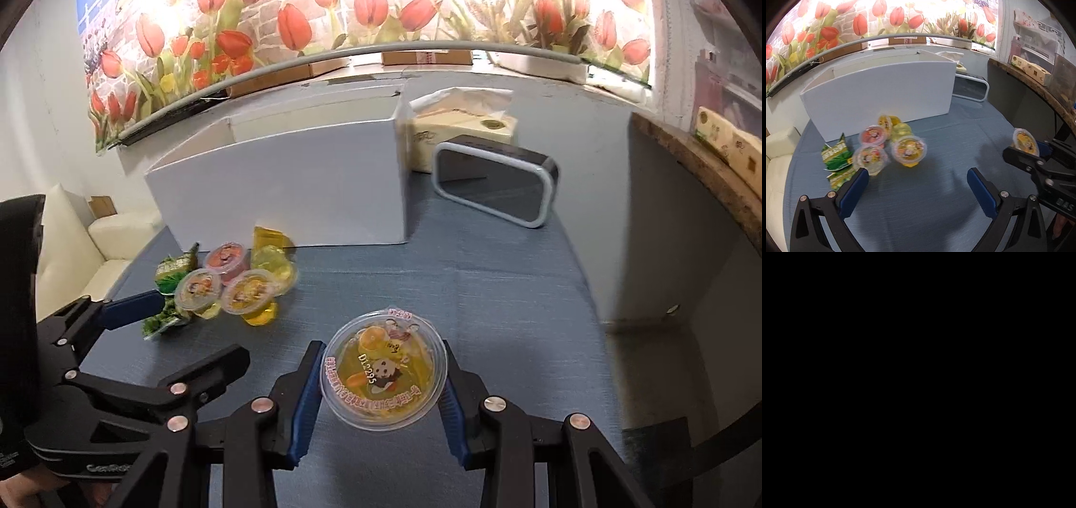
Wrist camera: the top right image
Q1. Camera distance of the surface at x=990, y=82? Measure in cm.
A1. 62.6 centimetres

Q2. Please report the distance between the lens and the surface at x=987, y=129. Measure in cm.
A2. 23.3 centimetres

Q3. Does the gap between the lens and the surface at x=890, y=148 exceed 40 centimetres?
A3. no

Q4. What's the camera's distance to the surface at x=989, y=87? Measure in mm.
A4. 653 millimetres

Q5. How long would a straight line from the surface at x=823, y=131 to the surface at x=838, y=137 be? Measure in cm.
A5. 3.5 centimetres

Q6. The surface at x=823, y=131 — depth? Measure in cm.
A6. 18.0 centimetres

